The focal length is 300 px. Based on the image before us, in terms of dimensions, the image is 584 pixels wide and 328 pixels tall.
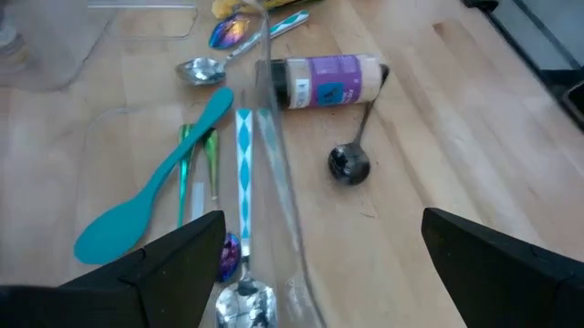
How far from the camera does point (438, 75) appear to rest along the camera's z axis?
0.343m

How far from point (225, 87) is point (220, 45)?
5.8cm

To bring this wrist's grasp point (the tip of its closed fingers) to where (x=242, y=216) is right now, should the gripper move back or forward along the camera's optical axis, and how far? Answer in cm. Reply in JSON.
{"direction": "forward", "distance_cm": 12.5}

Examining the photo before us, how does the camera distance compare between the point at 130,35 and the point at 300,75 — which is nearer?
the point at 300,75

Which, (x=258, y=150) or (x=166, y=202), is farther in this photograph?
(x=258, y=150)

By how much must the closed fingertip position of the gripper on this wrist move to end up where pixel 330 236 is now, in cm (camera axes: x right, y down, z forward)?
(2.0, 3.8, 13.3)

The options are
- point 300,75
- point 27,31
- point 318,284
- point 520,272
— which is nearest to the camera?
point 520,272

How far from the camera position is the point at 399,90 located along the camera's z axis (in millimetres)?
324

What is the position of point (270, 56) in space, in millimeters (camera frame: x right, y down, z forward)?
(-26, -120, 321)

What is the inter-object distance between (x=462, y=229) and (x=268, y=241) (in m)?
0.170

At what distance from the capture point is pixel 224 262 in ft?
0.685

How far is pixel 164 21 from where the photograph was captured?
12.87 inches

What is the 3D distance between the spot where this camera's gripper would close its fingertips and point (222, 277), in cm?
13.0

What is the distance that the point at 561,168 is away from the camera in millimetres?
304

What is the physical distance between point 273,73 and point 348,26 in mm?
158

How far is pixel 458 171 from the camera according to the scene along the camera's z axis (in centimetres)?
28.7

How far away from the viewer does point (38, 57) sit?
284 millimetres

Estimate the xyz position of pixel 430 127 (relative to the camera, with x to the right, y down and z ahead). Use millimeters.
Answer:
(141, -42, 306)

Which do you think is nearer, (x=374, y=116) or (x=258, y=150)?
(x=258, y=150)

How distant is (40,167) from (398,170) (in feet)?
1.010

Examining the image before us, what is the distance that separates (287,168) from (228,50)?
0.494 feet

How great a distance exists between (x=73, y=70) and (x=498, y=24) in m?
0.520

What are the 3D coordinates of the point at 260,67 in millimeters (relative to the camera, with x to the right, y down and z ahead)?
(-31, -91, 272)

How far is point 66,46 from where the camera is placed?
294 mm

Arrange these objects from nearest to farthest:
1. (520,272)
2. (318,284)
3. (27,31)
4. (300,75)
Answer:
(520,272) < (318,284) < (300,75) < (27,31)

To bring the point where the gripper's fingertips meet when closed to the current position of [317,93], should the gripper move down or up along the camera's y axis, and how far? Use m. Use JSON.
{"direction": "up", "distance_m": 0.085}

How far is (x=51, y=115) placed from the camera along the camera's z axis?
26.0 cm
